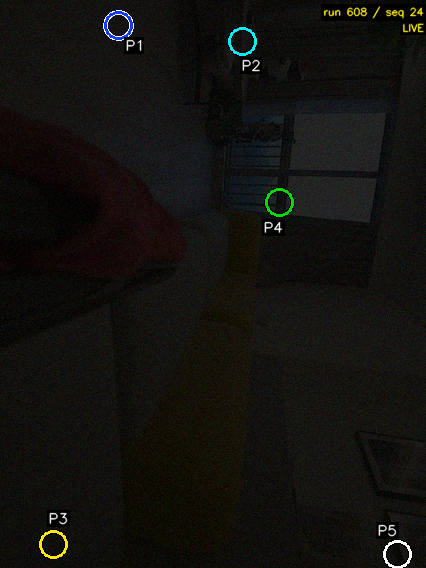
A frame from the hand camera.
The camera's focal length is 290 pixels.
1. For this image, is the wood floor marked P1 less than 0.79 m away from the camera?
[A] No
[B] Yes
A
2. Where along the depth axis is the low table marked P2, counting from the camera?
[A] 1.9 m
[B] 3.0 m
A
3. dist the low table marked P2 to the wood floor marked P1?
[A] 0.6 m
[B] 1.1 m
B
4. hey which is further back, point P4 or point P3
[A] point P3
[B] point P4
B
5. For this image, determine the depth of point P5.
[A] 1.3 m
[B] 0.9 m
A
